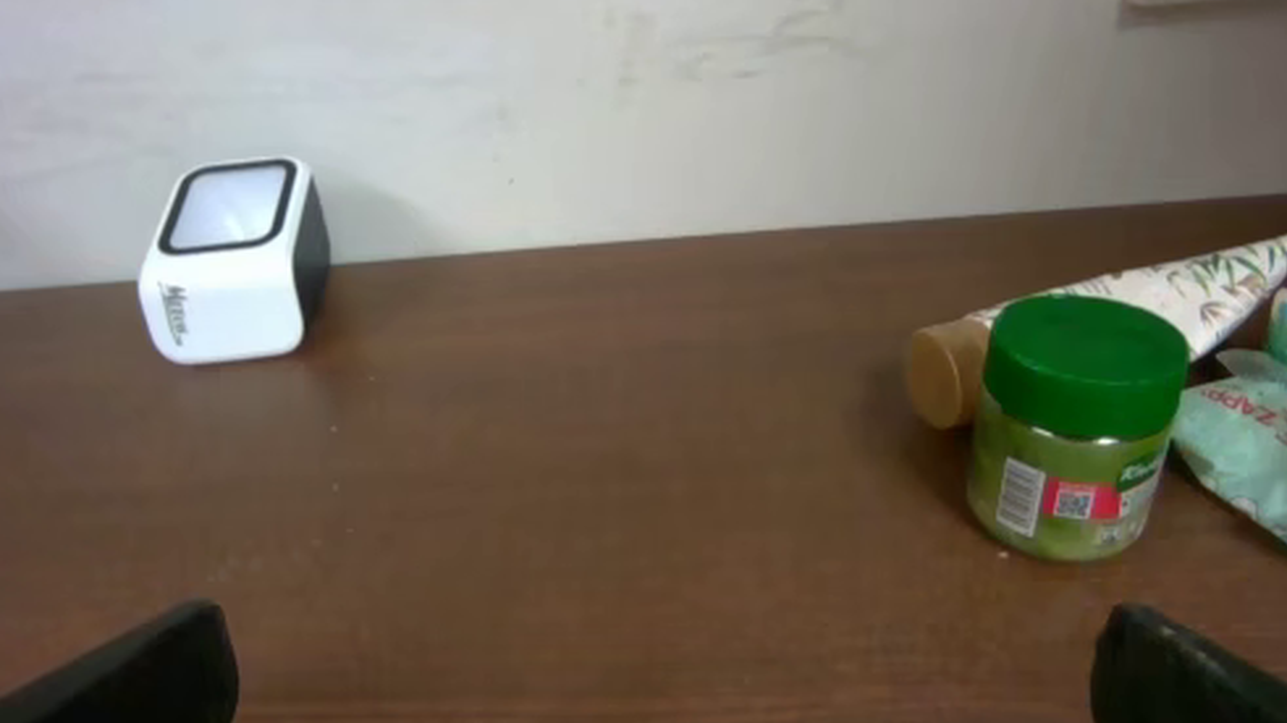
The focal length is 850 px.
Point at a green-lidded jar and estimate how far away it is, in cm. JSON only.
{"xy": [1089, 357], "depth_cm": 29.5}
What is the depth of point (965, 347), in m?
0.371
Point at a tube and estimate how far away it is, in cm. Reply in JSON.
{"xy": [1204, 292], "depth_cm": 41.1}
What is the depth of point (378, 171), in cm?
59.8
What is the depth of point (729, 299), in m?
0.535
